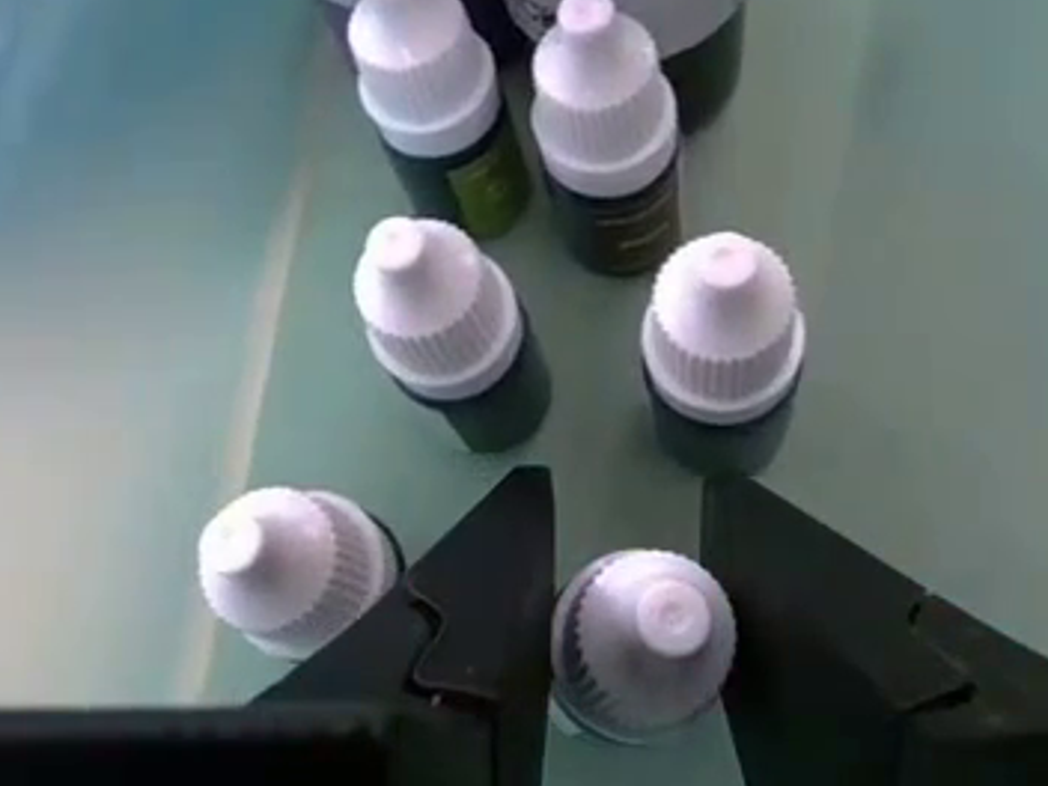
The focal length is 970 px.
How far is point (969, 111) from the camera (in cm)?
14.8
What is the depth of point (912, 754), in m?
0.06
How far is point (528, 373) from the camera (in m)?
0.12
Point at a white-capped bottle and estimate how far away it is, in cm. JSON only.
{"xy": [724, 340], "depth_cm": 9.7}
